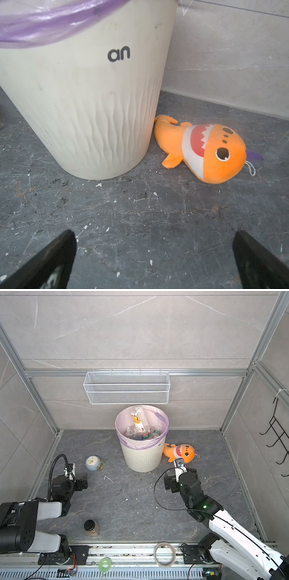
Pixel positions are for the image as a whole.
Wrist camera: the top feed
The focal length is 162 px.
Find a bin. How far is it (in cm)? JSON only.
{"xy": [84, 99], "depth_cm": 17.4}
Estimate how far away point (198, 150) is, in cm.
29.4
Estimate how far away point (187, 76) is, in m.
0.524
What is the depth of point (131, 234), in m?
0.272
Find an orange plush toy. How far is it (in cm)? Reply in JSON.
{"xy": [207, 150], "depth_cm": 28.7}
